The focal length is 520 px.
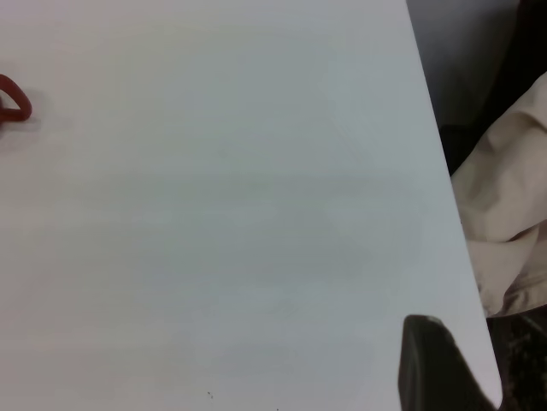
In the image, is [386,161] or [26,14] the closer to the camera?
[386,161]

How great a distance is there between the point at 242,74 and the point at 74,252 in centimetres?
27.8

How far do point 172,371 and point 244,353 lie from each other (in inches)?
2.50

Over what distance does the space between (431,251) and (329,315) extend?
0.412 ft

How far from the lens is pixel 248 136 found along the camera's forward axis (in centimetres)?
57.3

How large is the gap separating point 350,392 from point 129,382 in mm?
189

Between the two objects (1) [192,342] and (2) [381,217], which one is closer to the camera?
(1) [192,342]

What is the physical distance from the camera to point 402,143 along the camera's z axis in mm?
581

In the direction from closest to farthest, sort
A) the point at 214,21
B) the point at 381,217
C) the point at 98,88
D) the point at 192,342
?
the point at 192,342 → the point at 381,217 → the point at 98,88 → the point at 214,21

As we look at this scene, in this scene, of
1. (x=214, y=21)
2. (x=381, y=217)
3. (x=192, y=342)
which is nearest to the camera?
(x=192, y=342)

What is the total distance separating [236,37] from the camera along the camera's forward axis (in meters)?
0.64

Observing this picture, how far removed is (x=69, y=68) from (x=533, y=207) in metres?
0.68

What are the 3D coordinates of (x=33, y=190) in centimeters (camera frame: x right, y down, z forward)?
(-23.6, -1.9, 52.7)

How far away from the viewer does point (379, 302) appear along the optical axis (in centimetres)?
49.1

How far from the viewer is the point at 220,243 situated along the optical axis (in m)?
0.51

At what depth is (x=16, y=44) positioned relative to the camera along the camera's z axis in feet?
2.03

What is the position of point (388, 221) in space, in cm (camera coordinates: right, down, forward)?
(12.2, 1.2, 53.3)

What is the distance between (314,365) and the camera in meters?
0.46

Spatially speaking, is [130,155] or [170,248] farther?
[130,155]

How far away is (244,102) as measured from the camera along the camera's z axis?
1.955ft

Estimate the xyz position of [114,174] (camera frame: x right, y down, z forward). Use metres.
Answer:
(-0.160, -0.037, 0.541)

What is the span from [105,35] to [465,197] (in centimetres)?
60.5

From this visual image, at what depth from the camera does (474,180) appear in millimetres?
874
